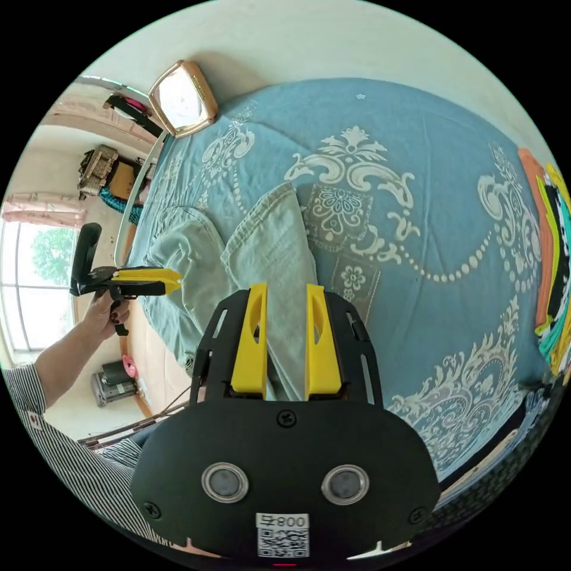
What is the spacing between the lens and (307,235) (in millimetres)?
267

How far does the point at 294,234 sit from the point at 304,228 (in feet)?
0.064

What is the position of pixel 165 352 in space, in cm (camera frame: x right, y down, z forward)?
(-136.9, 68.4, 150.6)

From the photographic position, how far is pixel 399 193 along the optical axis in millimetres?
203

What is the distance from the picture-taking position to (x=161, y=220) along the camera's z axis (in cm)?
47.2

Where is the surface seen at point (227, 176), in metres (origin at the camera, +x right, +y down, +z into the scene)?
(-0.155, -0.298, 0.357)

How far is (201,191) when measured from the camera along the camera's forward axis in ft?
1.308

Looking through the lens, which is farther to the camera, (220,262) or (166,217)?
(166,217)

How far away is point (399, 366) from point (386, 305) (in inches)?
3.85

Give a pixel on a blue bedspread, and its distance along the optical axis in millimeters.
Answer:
[417,196], 191 millimeters

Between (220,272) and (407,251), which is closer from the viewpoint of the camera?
(407,251)

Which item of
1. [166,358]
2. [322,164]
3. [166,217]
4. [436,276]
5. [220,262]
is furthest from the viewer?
[166,358]

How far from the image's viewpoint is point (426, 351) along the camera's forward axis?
18.7 centimetres

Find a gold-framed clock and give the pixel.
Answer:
(181, 99)

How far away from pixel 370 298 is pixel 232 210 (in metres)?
0.334

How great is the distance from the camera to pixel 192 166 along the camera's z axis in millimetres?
438

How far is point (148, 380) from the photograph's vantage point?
6.177ft

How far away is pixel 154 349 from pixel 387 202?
251.8cm

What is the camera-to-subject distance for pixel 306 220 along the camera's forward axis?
267mm

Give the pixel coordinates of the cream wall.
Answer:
(332, 41)
